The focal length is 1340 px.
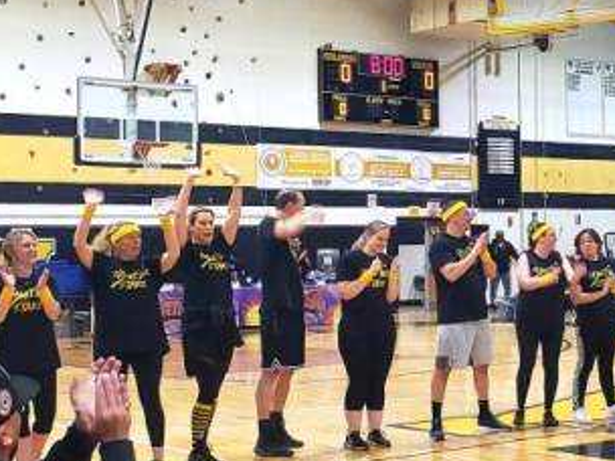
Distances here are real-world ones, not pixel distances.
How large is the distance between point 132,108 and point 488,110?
7.81 metres

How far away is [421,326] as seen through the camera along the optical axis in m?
22.0

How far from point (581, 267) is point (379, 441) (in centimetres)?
198

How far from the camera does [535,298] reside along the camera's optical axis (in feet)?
32.1

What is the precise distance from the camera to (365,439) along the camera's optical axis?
9408 mm

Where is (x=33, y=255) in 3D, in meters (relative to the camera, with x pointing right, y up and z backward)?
(-1.50, -0.15, -7.67)

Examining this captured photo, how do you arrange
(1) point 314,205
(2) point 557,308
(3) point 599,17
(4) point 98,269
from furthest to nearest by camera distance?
(1) point 314,205 > (3) point 599,17 > (2) point 557,308 > (4) point 98,269

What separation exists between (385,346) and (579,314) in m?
1.74

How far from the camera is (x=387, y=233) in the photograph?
9.12m

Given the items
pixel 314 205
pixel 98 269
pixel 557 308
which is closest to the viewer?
pixel 98 269

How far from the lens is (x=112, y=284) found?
310 inches

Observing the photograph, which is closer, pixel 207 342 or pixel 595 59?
pixel 207 342

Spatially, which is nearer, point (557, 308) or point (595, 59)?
point (557, 308)

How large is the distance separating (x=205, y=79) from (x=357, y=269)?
46.5 feet

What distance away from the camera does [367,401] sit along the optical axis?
924cm

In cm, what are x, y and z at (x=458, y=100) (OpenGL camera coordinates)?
(287, 249, -2563)

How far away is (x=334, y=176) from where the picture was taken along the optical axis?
78.9ft

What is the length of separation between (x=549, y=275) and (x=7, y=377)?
7052 millimetres

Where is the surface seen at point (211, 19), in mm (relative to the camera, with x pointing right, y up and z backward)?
(-1550, 3475, -22830)

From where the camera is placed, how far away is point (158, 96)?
21.6m

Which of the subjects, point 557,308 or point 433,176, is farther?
point 433,176

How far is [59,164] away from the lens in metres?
21.4

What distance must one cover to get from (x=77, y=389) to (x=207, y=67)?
65.8ft
